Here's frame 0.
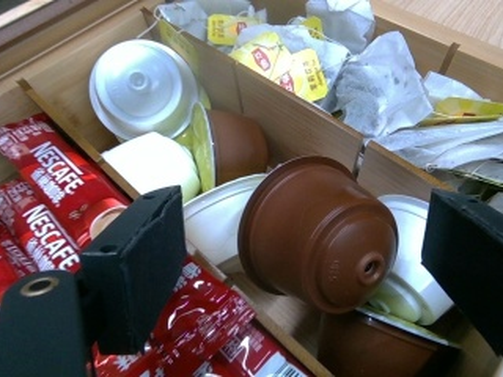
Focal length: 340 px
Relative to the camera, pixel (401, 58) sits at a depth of 14.4 centimeters.
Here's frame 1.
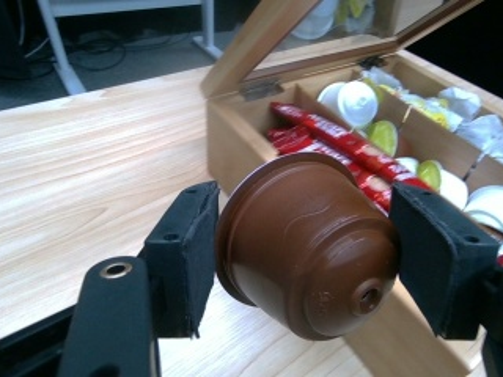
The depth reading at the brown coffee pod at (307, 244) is 6.8 centimeters.
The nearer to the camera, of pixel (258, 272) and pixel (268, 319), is pixel (258, 272).
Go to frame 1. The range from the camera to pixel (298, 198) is 7.7 centimeters.
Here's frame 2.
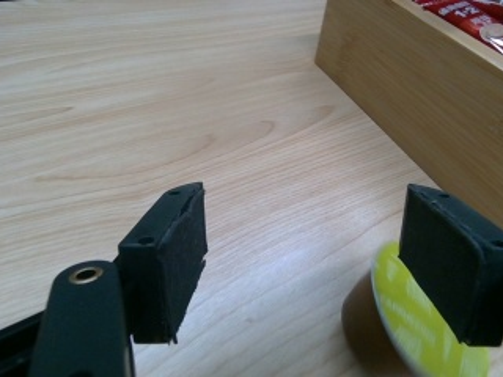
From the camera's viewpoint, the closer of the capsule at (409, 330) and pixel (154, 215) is pixel (154, 215).
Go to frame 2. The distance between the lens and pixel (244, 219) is 17.9 centimeters.
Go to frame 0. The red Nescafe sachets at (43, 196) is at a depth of 12.8 centimeters.
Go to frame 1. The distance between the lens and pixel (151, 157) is 31.8 centimeters.
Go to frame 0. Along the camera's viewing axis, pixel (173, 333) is 9.0 centimeters out.
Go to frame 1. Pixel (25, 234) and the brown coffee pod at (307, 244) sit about 25.2 centimeters from each other.
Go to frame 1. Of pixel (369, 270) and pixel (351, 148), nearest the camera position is pixel (369, 270).
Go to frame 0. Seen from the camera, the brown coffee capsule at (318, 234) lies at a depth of 9.3 centimeters.
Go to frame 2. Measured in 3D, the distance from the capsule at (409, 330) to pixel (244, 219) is 9.7 centimeters.
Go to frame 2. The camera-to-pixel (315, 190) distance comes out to 19.5 centimeters.
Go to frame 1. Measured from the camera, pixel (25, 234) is 25.1 centimeters away.
